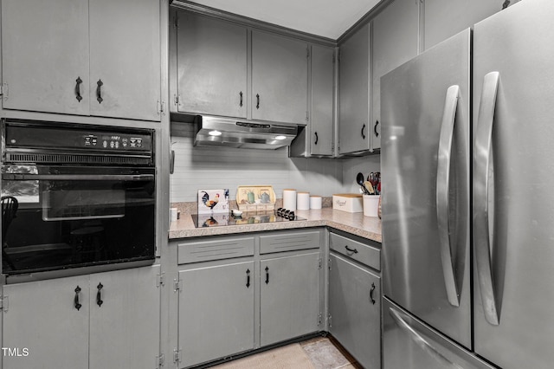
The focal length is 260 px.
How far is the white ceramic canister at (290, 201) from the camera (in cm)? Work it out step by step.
Endpoints: (290, 188), (290, 210)
Physical span ≈ 22.0 cm
Span in the image = 210 − 188 = 22 px
Depth = focal length × physical span ÷ span in the image = 260 × 22.0 ÷ 22 = 260.0 cm
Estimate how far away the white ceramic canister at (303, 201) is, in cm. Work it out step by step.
Endpoints: (303, 192), (303, 210)
Physical span ≈ 18.5 cm
Span in the image = 210 − 192 = 18 px
Depth = focal length × physical span ÷ span in the image = 260 × 18.5 ÷ 18 = 267.2 cm
